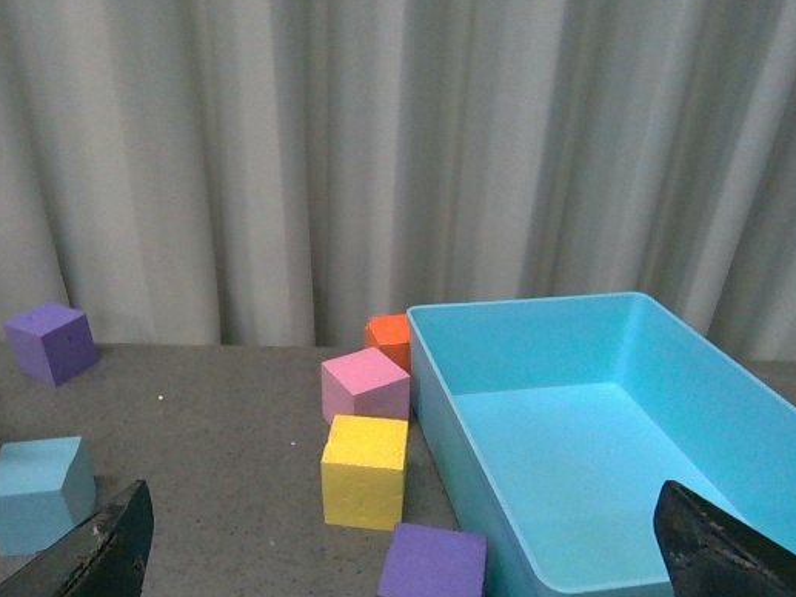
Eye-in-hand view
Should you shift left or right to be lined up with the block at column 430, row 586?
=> right
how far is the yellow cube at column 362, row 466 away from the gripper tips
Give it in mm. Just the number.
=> 343
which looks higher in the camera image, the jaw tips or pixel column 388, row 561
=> the jaw tips
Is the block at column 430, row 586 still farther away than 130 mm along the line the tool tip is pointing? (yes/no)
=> yes
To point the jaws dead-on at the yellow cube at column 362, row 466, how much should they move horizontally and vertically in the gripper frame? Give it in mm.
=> 6 right and 216 down
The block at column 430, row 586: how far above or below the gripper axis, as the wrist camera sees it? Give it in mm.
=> 219 down
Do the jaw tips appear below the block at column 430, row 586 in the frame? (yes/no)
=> no
